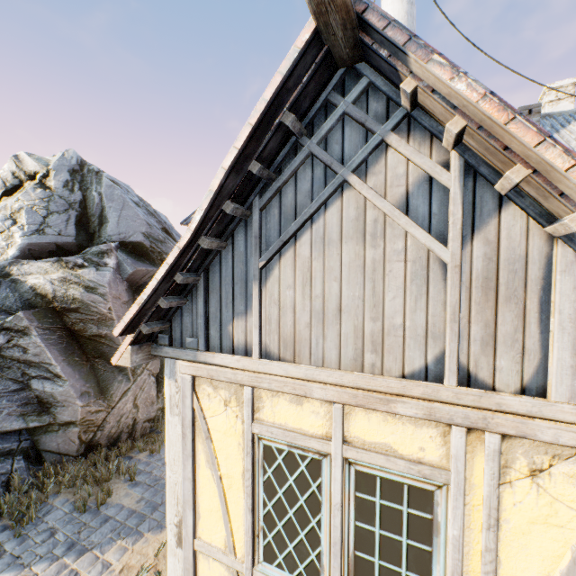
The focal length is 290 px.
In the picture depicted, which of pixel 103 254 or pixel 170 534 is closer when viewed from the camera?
pixel 170 534

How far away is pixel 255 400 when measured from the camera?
8.97 feet

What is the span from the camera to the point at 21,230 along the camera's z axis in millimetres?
6203

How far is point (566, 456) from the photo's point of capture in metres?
1.80

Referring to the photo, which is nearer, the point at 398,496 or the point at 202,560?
the point at 398,496

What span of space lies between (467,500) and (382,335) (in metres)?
1.27

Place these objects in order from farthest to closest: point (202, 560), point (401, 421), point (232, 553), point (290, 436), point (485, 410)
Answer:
point (202, 560) > point (232, 553) > point (290, 436) > point (401, 421) > point (485, 410)

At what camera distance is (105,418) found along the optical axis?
6.21 meters

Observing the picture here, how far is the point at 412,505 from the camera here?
219 centimetres

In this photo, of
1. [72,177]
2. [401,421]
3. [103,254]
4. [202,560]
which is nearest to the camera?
[401,421]

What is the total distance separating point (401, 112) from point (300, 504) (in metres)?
3.34

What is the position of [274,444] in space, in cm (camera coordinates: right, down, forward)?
(-12, 144, 266)

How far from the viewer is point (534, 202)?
1.81m

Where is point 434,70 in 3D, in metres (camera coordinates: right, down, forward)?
(0.85, -1.26, 1.67)

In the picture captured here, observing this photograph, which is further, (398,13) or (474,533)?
(398,13)

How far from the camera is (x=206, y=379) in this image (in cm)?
297

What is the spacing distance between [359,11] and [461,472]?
10.3 ft

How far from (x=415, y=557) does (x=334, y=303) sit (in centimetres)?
202

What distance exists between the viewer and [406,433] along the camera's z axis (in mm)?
2186

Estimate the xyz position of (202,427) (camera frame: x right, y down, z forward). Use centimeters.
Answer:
(-89, 145, 299)

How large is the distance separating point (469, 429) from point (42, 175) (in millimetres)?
9571

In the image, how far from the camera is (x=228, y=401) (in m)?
2.87

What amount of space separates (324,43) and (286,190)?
104 cm
